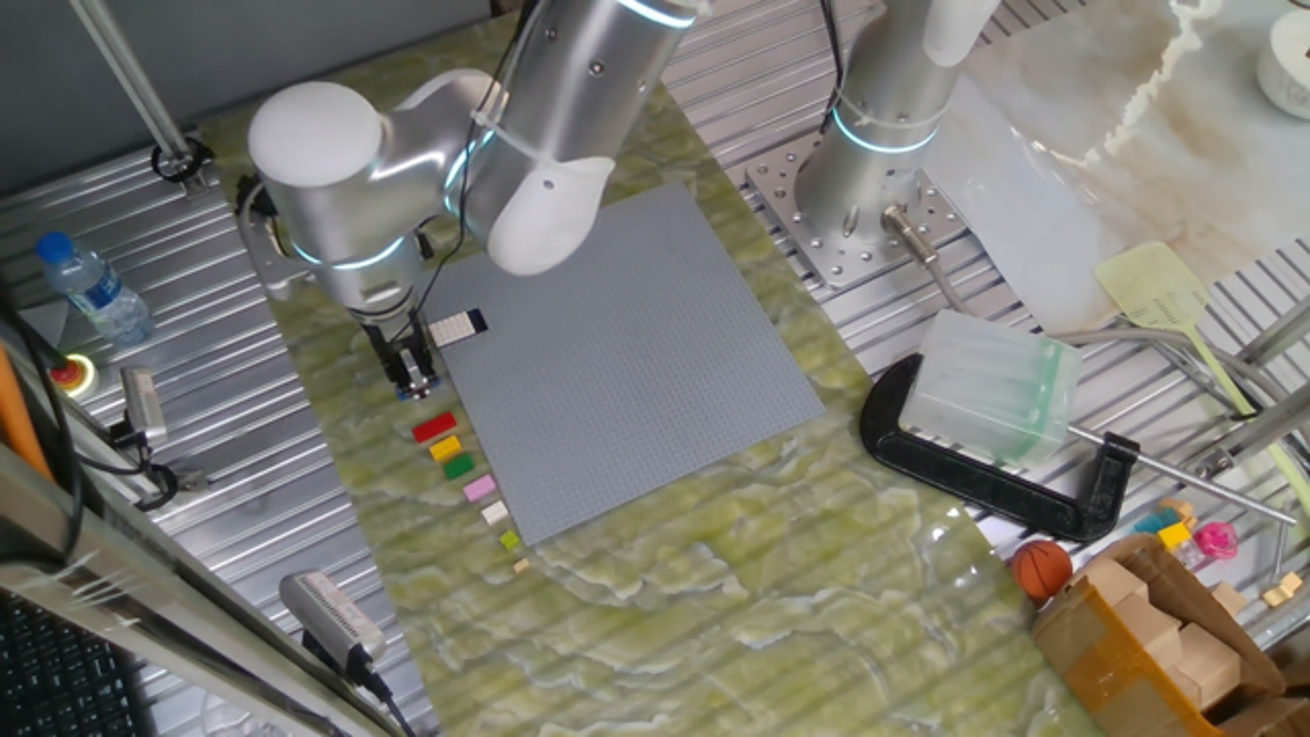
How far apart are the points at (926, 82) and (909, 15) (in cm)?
9.0
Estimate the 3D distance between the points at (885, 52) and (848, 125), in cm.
11.6
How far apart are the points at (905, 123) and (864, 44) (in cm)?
10.0
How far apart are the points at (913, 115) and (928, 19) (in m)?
0.14
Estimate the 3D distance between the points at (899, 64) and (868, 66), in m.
0.04
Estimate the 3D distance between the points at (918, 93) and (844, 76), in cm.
9.3
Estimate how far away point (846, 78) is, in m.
1.05
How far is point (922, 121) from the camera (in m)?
1.04
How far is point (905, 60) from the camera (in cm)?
96.6
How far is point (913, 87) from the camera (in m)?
0.99
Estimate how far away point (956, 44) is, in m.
0.94
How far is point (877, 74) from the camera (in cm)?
99.9
